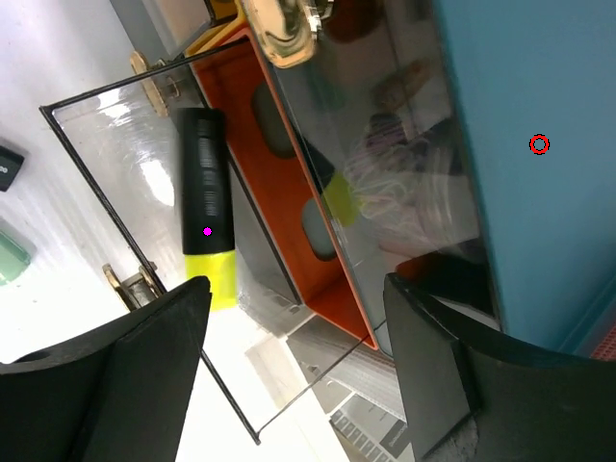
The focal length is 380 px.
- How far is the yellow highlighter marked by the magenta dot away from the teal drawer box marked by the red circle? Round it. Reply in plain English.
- Between the yellow highlighter marked by the magenta dot and the teal drawer box marked by the red circle, the distance is 15 cm.
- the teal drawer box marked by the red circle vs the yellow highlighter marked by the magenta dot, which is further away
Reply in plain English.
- Out of the teal drawer box marked by the red circle and the yellow highlighter marked by the magenta dot, the one further from the camera is the yellow highlighter.
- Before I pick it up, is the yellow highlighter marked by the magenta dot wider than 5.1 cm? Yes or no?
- no
